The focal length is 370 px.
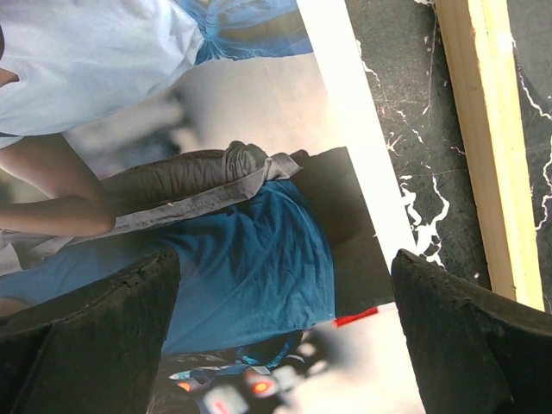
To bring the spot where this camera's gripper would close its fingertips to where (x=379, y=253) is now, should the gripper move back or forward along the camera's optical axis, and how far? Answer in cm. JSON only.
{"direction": "forward", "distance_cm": 2.8}

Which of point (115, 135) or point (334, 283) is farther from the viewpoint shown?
point (334, 283)

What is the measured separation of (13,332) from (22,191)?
0.090m

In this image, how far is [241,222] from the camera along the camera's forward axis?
160mm

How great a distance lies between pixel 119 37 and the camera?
127 millimetres

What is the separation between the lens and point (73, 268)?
0.154 metres

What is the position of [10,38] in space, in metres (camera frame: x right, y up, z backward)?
(-0.085, 0.054, -0.122)

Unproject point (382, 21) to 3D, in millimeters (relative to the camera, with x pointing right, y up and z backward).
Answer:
(41, 72, -143)

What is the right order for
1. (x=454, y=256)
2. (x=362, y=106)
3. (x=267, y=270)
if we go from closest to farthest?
(x=362, y=106) < (x=267, y=270) < (x=454, y=256)

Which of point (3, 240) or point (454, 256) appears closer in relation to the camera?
point (3, 240)

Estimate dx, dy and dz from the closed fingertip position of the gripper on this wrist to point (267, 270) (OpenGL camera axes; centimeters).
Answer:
(-0.7, -1.0, -2.1)

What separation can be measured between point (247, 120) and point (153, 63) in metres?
0.038

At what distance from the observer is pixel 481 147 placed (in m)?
0.155

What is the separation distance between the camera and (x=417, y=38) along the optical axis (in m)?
0.147

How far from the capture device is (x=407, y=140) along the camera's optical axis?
0.163 metres

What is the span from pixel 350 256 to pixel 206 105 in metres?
0.093

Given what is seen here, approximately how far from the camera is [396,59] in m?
0.149

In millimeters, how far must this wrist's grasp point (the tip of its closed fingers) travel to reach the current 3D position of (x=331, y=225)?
31

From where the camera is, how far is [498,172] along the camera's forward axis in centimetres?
15.3

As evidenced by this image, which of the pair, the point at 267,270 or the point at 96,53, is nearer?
the point at 96,53

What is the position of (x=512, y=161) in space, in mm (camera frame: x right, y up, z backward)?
(99, 19, -151)

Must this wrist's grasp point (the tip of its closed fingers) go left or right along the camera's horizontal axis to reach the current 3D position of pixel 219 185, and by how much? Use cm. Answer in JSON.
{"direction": "left", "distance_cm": 2.6}

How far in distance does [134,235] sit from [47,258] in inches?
1.39

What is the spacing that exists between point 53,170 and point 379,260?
143 millimetres

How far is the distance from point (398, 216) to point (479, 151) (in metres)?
0.044

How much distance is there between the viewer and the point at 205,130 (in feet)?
0.469

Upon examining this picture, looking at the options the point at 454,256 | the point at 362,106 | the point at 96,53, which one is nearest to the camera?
the point at 96,53
